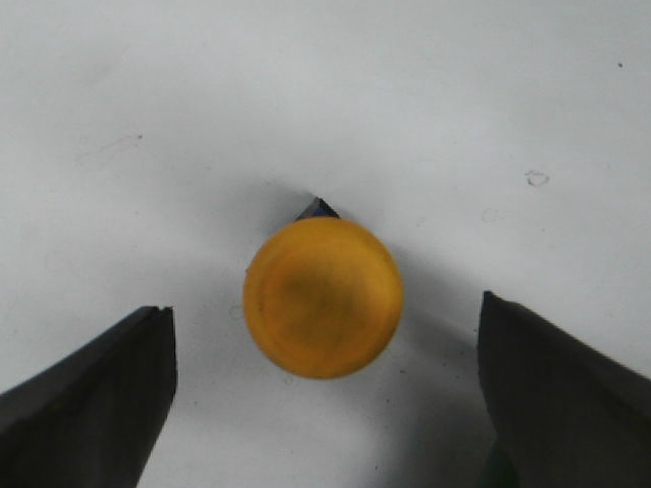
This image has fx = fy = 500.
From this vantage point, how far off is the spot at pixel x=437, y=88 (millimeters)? around 194 millimeters
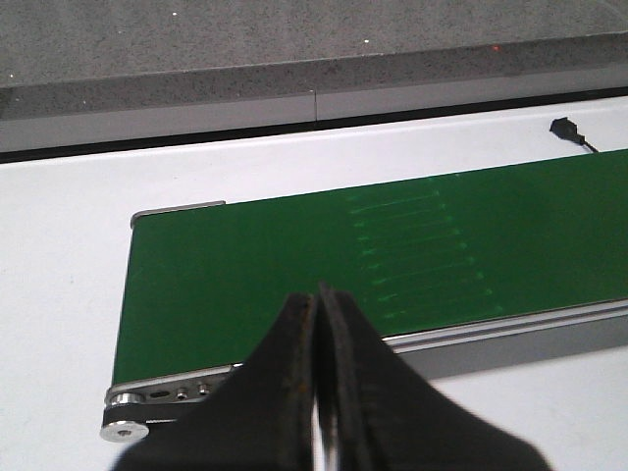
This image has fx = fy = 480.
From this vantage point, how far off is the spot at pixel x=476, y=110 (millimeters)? around 623 millimeters
